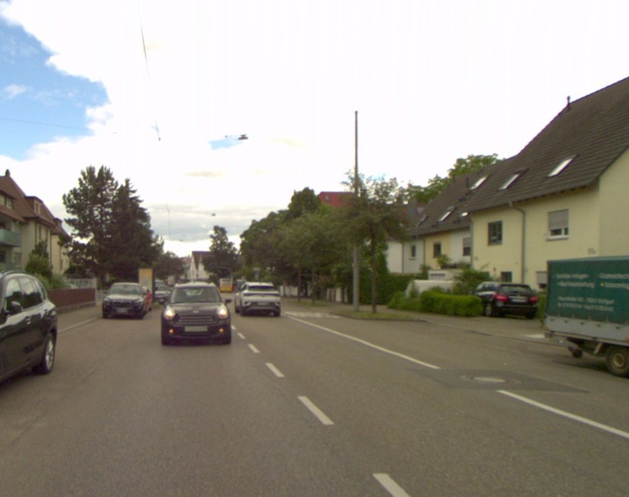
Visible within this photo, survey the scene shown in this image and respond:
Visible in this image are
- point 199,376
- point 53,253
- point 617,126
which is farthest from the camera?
point 53,253

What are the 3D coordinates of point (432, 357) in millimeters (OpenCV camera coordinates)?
(2465, 2540, 13383)

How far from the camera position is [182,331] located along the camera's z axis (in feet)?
44.1

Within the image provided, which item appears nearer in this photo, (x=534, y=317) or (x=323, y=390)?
(x=323, y=390)

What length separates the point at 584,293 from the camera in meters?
11.4

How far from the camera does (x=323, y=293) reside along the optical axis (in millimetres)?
48496

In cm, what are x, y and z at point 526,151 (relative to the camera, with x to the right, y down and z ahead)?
(1145, -549, 3615)

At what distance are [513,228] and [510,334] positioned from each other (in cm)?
1262

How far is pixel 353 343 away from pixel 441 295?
13.6 metres

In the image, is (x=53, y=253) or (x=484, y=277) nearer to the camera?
(x=484, y=277)

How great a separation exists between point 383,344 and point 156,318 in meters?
12.3

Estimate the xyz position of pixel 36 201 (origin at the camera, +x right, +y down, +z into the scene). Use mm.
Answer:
(-29252, -5115, 52007)

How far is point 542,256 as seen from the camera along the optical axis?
95.3ft

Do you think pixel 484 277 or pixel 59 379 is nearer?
pixel 59 379

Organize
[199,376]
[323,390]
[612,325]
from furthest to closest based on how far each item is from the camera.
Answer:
[612,325], [199,376], [323,390]

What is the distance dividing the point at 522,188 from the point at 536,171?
1401mm

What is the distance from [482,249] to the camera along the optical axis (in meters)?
34.2

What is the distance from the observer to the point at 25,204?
50.6 m

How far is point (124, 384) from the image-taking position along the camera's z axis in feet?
27.5

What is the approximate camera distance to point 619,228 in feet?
84.2

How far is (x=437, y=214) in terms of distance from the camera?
5236cm

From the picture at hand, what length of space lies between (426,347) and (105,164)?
4175 centimetres

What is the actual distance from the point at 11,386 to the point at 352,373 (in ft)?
19.9
